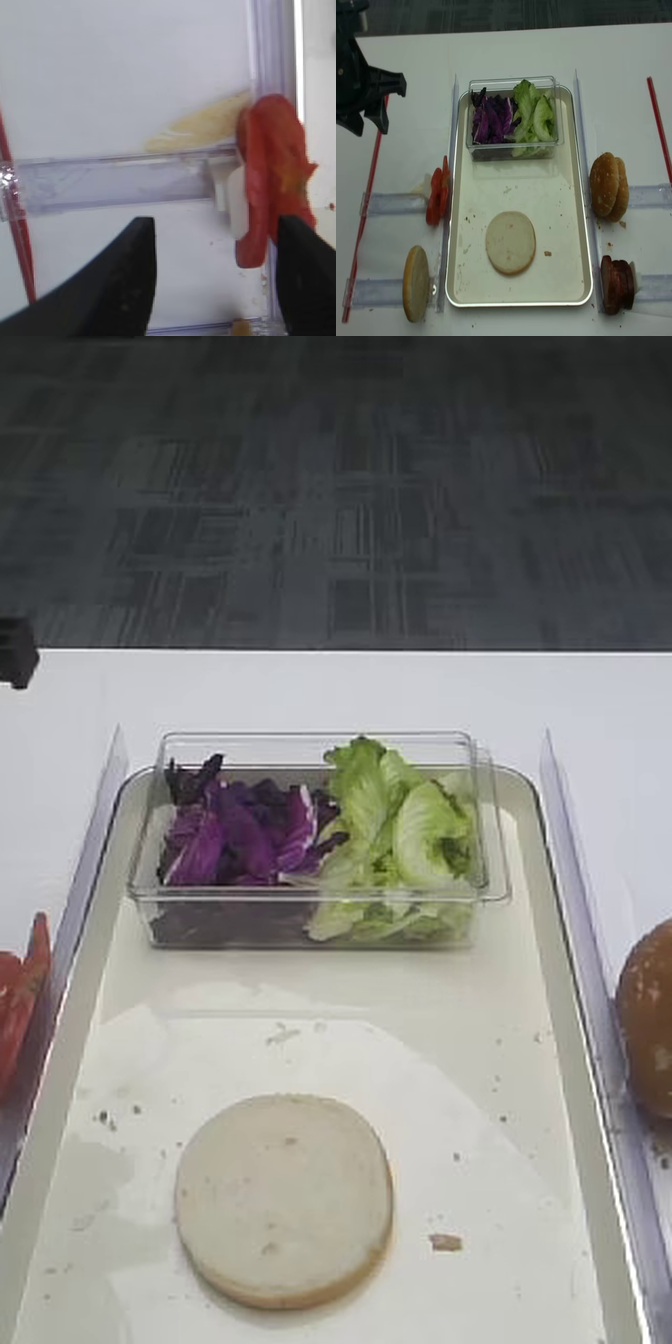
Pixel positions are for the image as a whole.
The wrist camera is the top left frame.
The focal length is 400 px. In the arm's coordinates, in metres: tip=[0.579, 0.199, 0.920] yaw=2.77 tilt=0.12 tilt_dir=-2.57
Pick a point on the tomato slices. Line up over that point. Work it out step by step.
Tomato slices: pixel (274, 175)
Where the gripper would land: (198, 135)
Gap right in the picture ≈ 0.041 m
Gap up in the picture ≈ -0.013 m
Picture right, in the arm's axes = (cos(yaw), sin(yaw)) = (cos(2.77), sin(2.77)) = (-0.932, 0.363)
Picture up, in the arm's axes = (-sin(yaw), cos(yaw)) = (-0.363, -0.932)
Move = gap right * picture right + gap up * picture up = 0.041 * (-0.932, 0.363) + (-0.013) * (-0.363, -0.932) = (-0.033, 0.027) m
Goal = tip + move = (0.579, 0.199) + (-0.033, 0.027) = (0.546, 0.226) m
Distance to move = sqrt((-0.033)^2 + 0.027^2) = 0.043 m
Lined up before moving (within 0.02 m)? 0.043 >= 0.02, so no
